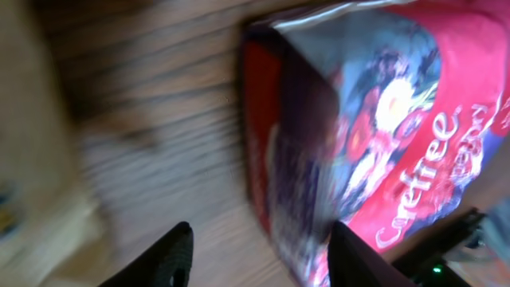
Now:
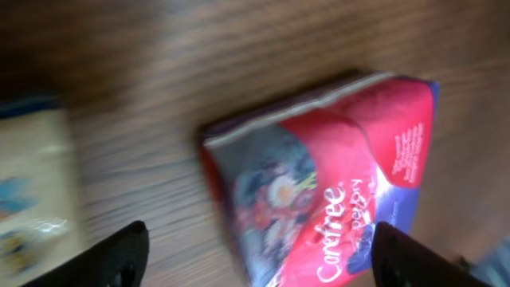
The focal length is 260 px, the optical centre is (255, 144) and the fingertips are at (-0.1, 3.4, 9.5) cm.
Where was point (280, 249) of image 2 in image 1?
[357, 198]
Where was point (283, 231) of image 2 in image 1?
[373, 170]
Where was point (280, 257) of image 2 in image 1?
[352, 209]
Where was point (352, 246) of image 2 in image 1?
[431, 206]
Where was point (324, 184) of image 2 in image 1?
[440, 106]
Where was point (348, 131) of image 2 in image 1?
[488, 27]
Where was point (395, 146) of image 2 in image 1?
out of view
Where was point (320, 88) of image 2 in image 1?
out of view
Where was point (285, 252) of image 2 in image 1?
[360, 203]
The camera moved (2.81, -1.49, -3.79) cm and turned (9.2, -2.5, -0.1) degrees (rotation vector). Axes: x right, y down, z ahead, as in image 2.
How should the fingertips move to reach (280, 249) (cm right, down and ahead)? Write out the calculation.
Match in image 1: (357, 198)
Lens distortion: small
Without the rotation = (357, 198) rotated by (-9.2, 2.5, 0.1) degrees = (376, 245)
Shift in x = 376 - 280 = 96 px
Pixels from centre = 376 - 255 = 121 px
Depth = (focal length * move right - pixels from centre * move ahead) / shift = (260 * 2.81 - 121 * (-3.79)) / 96 = (730.6 - (-458.59)) / 96 = 1189.19 / 96 = 12.4 cm
Right of the camera = (x - centre x) * depth / focal length = (280 - 255) * 12.4 / 260 = 1.2 cm
Down from the camera = (y - centre y) * depth / focal length = (249 - 144) * 12.4 / 260 = 5.0 cm
From the fingertips = (right, down, depth) - fingertips = (1.2, 5.0, 12.4) - (-0.1, 3.4, 9.5) = (1.3, 1.6, 2.9) cm
Would the fingertips close on that exact spot? no
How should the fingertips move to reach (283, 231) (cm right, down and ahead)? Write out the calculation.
Match in image 1: (373, 170)
Lens distortion: small
Without the rotation = (373, 170) rotated by (-9.2, 2.5, 0.1) degrees = (391, 215)
Shift in x = 391 - 283 = 108 px
Pixels from centre = 391 - 255 = 136 px
Depth = (focal length * move right - pixels from centre * move ahead) / shift = (260 * 2.81 - 136 * (-3.79)) / 108 = (730.6 - (-515.44)) / 108 = 1246.04 / 108 = 11.5 cm
Right of the camera = (x - centre x) * depth / focal length = (283 - 255) * 11.5 / 260 = 1.2 cm
Down from the camera = (y - centre y) * depth / focal length = (231 - 144) * 11.5 / 260 = 3.8 cm
From the fingertips = (right, down, depth) - fingertips = (1.2, 3.8, 11.5) - (-0.1, 3.4, 9.5) = (1.3, 0.4, 2.0) cm
Would the fingertips close on that exact spot? no
